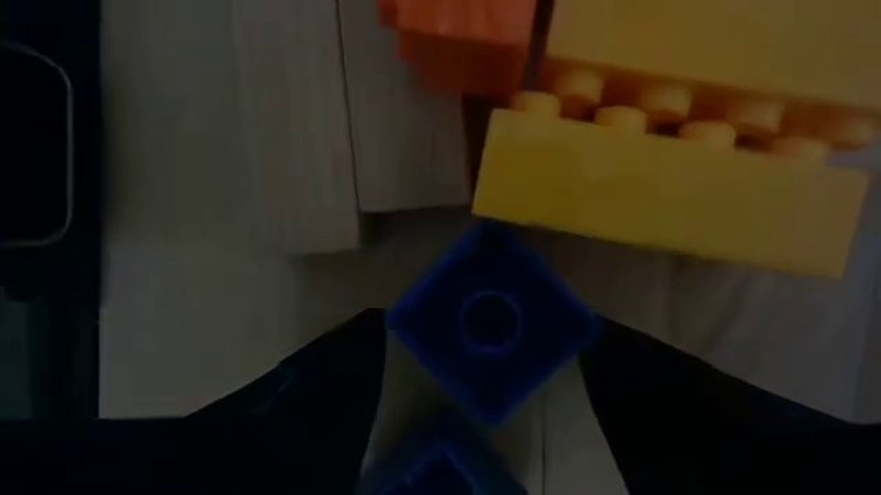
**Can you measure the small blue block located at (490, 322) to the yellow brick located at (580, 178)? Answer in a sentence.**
Taking depth into account, the small blue block located at (490, 322) and the yellow brick located at (580, 178) are 1.4 in apart.

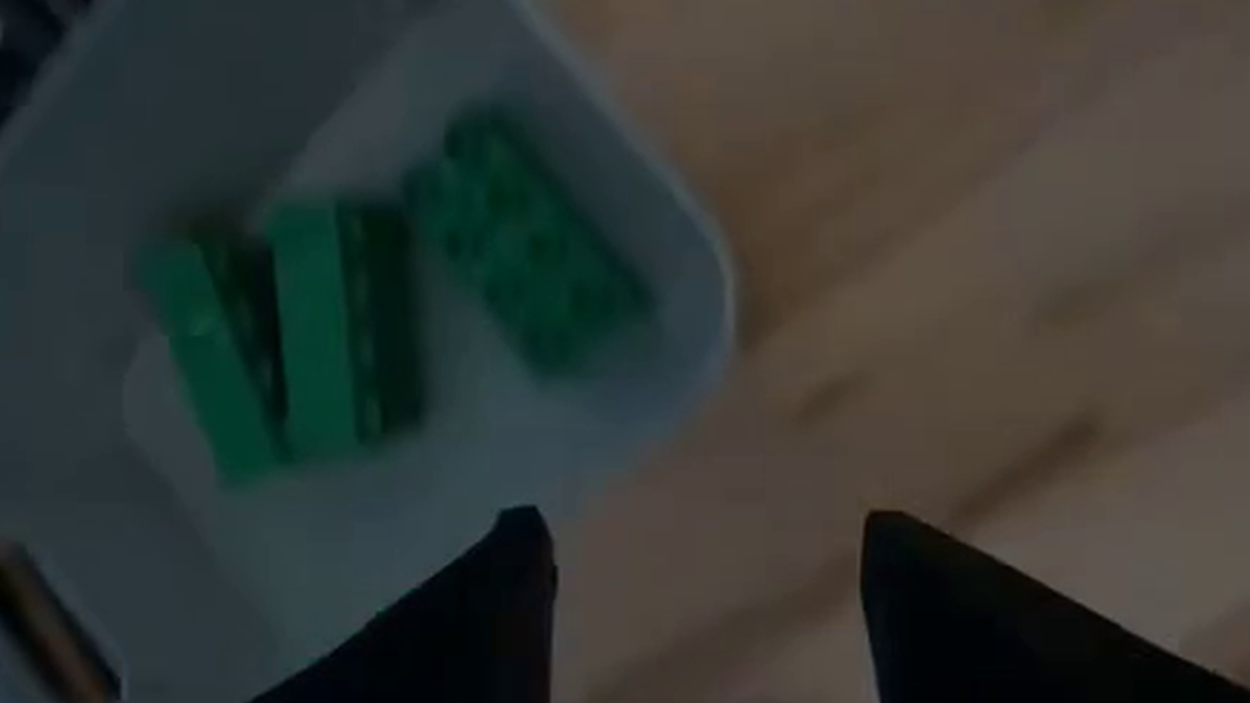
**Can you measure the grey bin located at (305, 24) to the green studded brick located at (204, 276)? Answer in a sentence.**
Taking depth into account, the grey bin located at (305, 24) and the green studded brick located at (204, 276) are 2.7 in apart.

